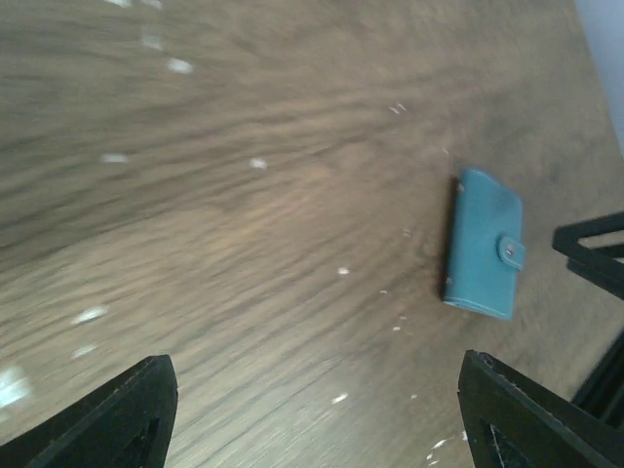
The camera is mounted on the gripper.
how much deeper in the frame is the point at [530, 40] than the point at [88, 269]
Use meters. Number only.
Answer: 0.21
How far is the point at [489, 124] from the point at [530, 40]? Use meters. Number only.
Answer: 0.13
Work out how far the point at [353, 135] is from the camera's viewpoint. Use meters. Number only.
Answer: 0.26
Which of these two is further from the camera: the point at [542, 57], the point at [369, 332]?
Answer: point at [542, 57]
Depth check: is the point at [168, 404] in front of the point at [489, 124] from the camera's point of view? Write 1 for yes and 0 for no.
Answer: 1
Roughly how far is the point at [168, 404] from the point at [88, 269] in the actual scene? Use meters. Number only.
Answer: 0.11
Can you estimate how far the point at [369, 332] is from the point at [542, 57]? Use meters. Number only.
Answer: 0.35
